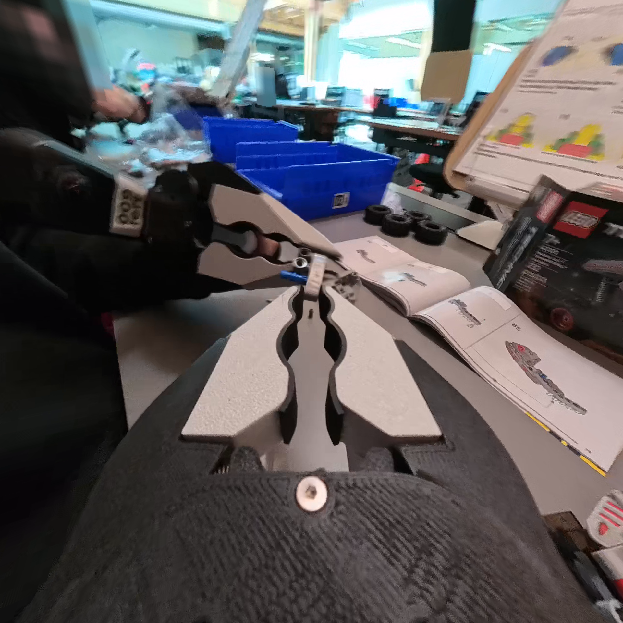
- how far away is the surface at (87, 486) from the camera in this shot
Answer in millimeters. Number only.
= 155
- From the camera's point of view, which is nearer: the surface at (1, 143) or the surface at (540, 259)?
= surface at (1, 143)
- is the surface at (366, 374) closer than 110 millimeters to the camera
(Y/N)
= Y
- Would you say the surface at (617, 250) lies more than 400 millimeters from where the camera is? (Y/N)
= N
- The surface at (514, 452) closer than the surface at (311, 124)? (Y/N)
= Y
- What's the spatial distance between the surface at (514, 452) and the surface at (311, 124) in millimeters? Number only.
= 3879
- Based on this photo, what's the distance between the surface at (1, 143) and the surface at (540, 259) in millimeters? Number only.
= 451
